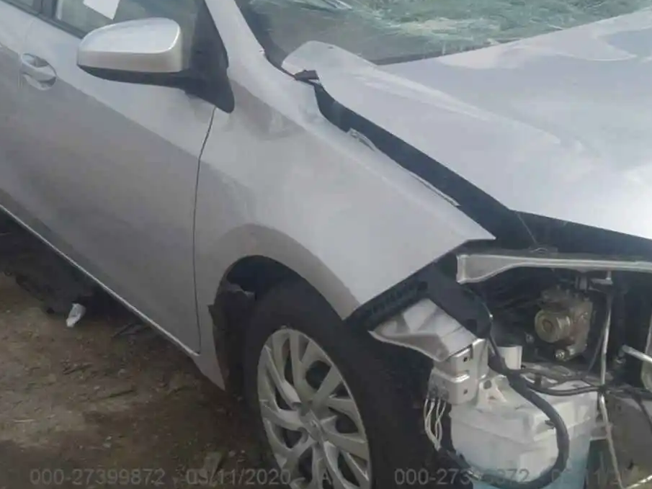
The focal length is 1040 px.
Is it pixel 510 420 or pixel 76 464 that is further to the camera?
pixel 76 464

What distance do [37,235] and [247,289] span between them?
1.58 metres

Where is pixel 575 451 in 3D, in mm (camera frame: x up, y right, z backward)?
(-450, 544, -2245)

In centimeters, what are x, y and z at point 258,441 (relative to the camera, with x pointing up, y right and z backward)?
(-58, -20, -311)

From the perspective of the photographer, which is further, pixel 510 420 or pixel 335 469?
pixel 335 469

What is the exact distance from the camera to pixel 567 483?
2.33m

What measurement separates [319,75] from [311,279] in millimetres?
546

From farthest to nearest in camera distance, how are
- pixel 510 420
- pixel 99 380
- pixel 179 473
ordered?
pixel 99 380 > pixel 179 473 > pixel 510 420

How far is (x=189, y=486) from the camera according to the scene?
325 cm

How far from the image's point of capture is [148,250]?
3.30 metres

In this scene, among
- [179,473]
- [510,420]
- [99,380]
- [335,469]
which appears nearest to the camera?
[510,420]

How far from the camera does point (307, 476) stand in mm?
2923

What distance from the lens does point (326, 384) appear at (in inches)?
105

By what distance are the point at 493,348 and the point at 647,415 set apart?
14.2 inches

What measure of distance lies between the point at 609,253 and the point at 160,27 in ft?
4.59

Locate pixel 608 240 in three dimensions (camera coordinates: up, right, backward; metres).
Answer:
(0.01, 0.64, -2.31)

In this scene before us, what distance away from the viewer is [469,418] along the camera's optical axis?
88.7 inches

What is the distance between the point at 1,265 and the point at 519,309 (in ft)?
9.20

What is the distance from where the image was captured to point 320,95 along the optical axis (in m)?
2.64

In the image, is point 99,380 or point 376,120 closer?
point 376,120

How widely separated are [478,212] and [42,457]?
6.07 feet

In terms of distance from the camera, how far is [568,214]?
7.36 ft

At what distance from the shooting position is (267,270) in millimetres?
2822
